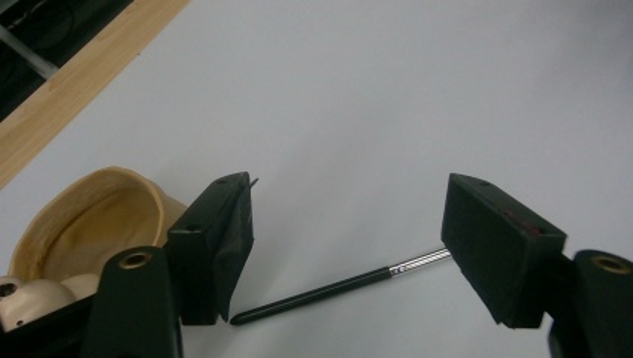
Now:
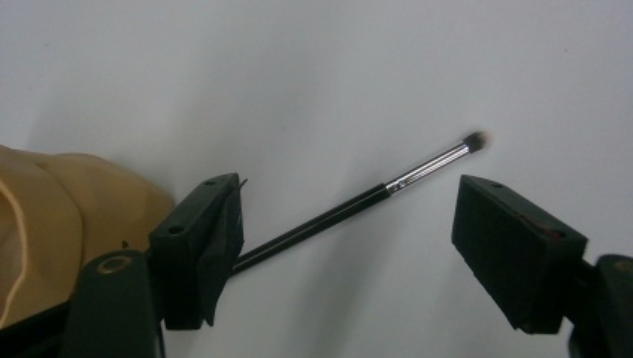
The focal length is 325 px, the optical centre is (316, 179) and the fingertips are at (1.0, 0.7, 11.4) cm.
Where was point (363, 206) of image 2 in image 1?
[369, 281]
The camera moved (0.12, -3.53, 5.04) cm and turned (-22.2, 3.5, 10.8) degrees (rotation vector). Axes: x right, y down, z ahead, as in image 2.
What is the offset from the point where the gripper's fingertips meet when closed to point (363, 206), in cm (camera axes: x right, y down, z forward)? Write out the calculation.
Match in image 1: (369, 281)
Lens distortion: small
Without the rotation = (369, 281) rotated by (22.2, -3.5, -10.8) degrees = (353, 143)
Shift in y = 143 − 206 = -63 px
Pixels from centre = 143 − 179 = -36 px
Depth = (focal length × move down − pixels from centre × move ahead) ÷ shift = (325 × (-3.53) − (-36) × 5.04) ÷ (-63) = (-1147.25 − (-181.44)) ÷ (-63) = -965.81 ÷ (-63) = 15.3 cm
Right of the camera = (x − centre x) × depth ÷ focal length = (363 − 316) × 15.3 ÷ 325 = 2.2 cm
Down from the camera = (y − centre y) × depth ÷ focal length = (206 − 179) × 15.3 ÷ 325 = 1.3 cm
From the fingertips = (right, down, depth) − fingertips = (2.2, 1.3, 15.3) − (1.0, 0.7, 11.4) = (1.2, 0.6, 3.9) cm
Between the fingers? no
